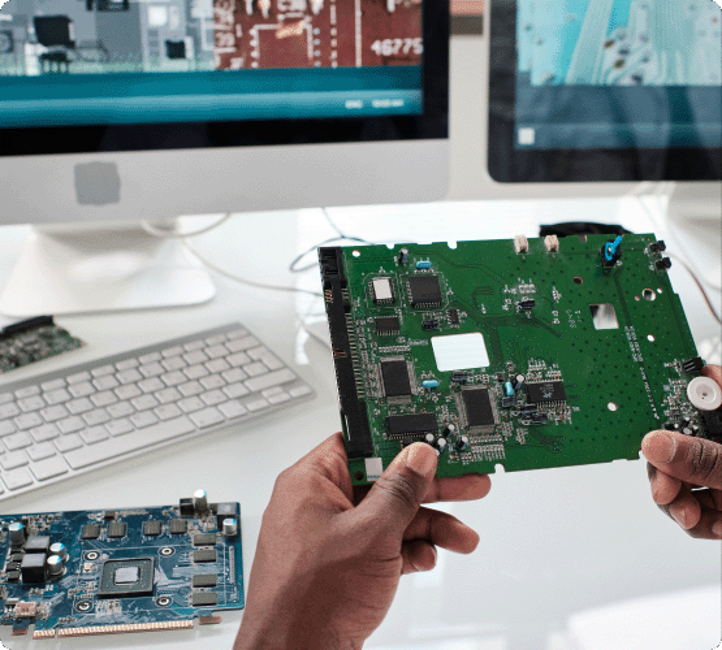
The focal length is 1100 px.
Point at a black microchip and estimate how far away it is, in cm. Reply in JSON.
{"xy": [126, 577], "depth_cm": 52.8}
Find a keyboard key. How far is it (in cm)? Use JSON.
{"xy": [129, 442], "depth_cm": 61.3}
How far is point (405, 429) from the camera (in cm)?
54.2
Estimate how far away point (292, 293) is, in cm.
80.7
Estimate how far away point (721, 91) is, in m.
0.735
